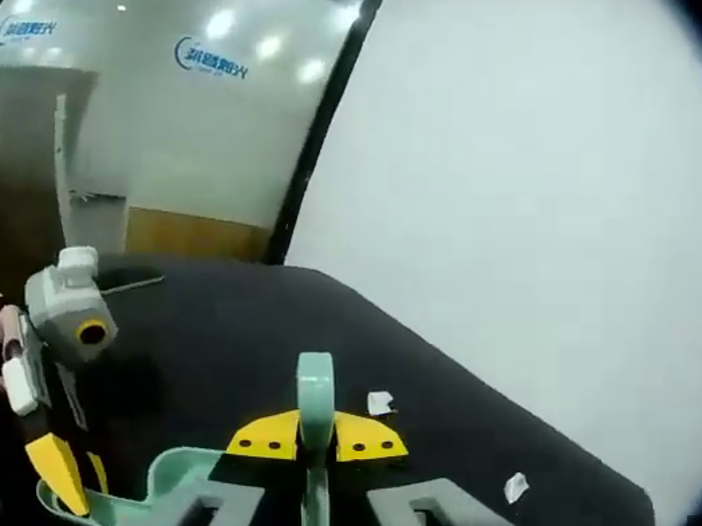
sensor-to-dark worktop at x=295, y=333 distance:
45.6 cm
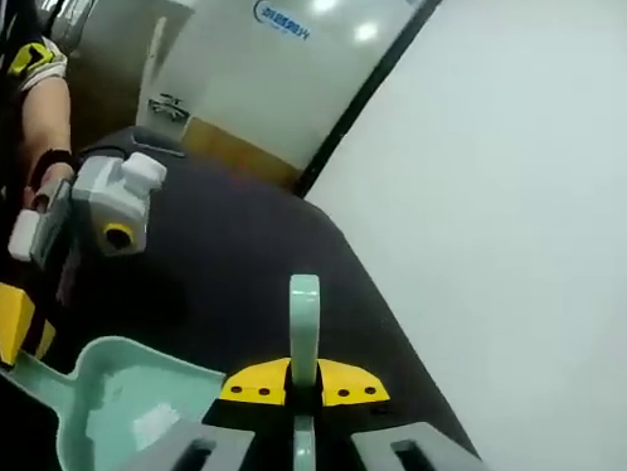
sensor-to-point at x=102, y=132 distance:
78.6 cm
